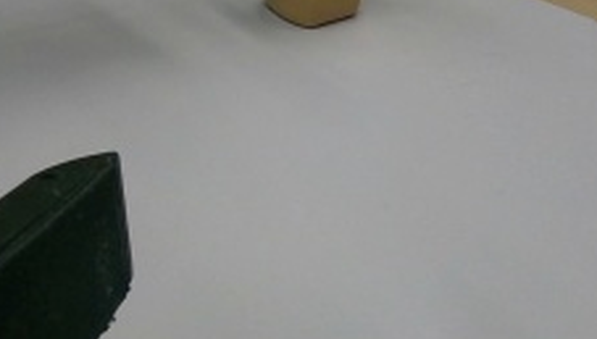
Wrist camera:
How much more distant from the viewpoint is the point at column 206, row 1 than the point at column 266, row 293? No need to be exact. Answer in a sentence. Subtracting the depth of the point at column 266, row 293 from that of the point at column 206, row 1 gives 24 cm.
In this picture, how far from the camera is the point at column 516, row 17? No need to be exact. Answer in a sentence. In this image, the depth of the point at column 516, row 17 is roughly 44 cm.
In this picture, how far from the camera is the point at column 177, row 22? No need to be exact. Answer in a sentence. The estimated depth of the point at column 177, row 22 from the camera is 44 cm.
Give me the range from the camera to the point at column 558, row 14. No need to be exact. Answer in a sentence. Looking through the camera, the point at column 558, row 14 is about 44 cm away.
